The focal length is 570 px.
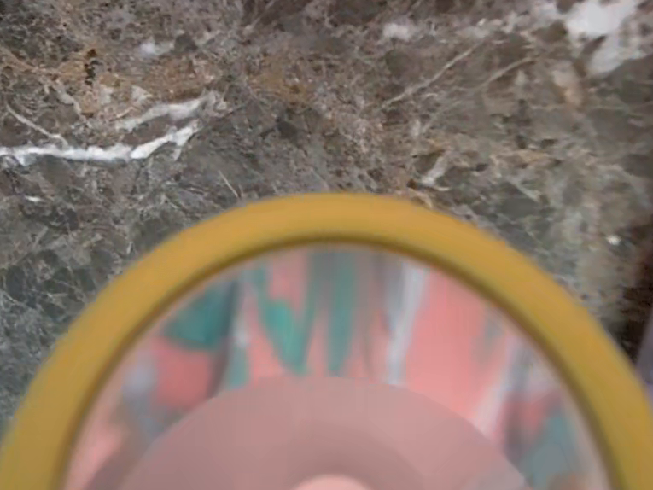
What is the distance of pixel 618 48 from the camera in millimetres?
148

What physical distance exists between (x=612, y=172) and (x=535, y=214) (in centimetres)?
2.3

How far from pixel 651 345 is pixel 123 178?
6.49 inches

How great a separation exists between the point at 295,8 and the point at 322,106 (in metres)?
0.028

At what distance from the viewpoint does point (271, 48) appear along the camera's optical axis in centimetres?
17.0

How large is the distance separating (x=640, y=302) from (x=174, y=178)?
147 mm

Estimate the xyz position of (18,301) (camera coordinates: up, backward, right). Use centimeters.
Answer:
(-1.8, -22.5, -11.7)

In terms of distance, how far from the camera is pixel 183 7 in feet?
0.565

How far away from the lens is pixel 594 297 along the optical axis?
17.1cm

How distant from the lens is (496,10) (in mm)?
151

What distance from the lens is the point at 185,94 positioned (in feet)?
0.595

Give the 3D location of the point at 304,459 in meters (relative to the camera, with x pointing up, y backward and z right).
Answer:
(-0.027, -0.086, -0.003)

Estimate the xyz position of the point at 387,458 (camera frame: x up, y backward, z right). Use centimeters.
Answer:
(-2.7, -8.6, 0.9)

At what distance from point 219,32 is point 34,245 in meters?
0.105

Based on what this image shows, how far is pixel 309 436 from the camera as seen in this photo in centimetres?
8.6

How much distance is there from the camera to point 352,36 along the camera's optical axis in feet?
0.535

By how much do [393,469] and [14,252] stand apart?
0.184 meters

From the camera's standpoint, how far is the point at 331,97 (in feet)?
0.559
